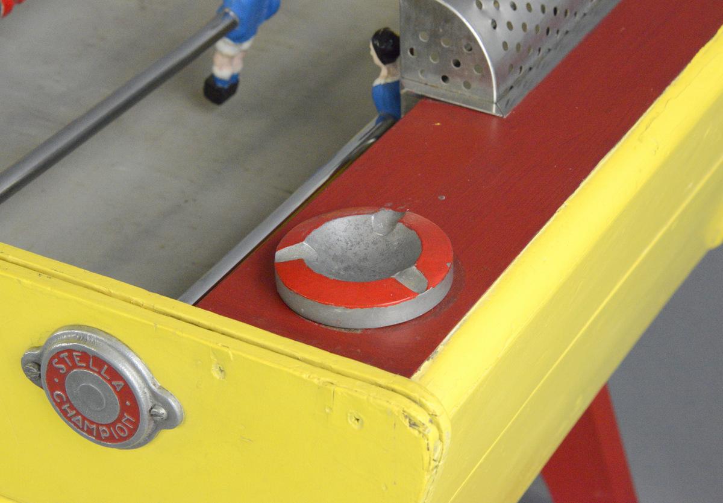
**Question:** please estimate depth for the oval metal badge
Roughly is fine.
**Answer:** 3 feet

**Question:** How far do you reckon the spot at (246, 108) is from the blue uniform figure at (387, 73)? Roughly is fine.
**Answer:** 1 foot

**Question:** From this vantage point, how far off is the blue uniform figure at (387, 73)? Roughly is fine.
**Answer:** 4 feet

**Question:** How far is the spot at (11, 56) from where the picture was taken? Roughly is fine.
**Answer:** 5 feet

**Question:** Depth reading at the spot at (246, 108)? Roughly is fine.
**Answer:** 5 feet

**Question:** The spot at (607, 117) is how far from the spot at (11, 56)? Roughly is fine.
**Answer:** 2 feet

**Question:** Find the depth of the spot at (223, 166). Roughly is fine.
**Answer:** 4 feet

